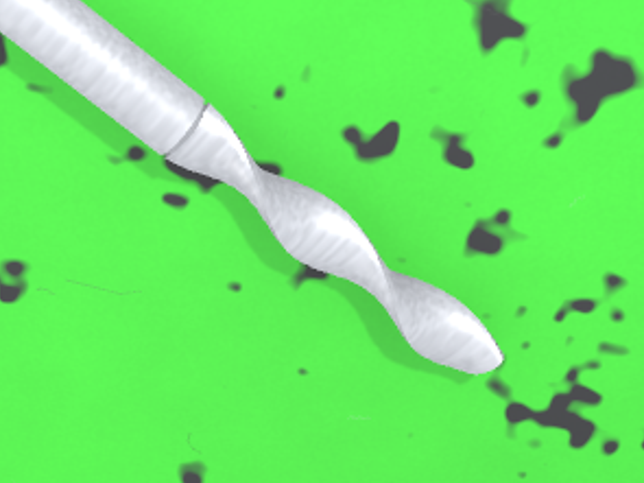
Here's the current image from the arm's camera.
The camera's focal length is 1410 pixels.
From where the picture was taken, pixel <330, 25> is about 0.195 m away.
Along the camera's viewing axis, pixel <503, 29> is 0.196 m out.
A string stretched from pixel <503, 29> to pixel <210, 285> would measure 0.058 m.
The straight-line distance between pixel <173, 42> and pixel <433, 136> is 0.039 m.
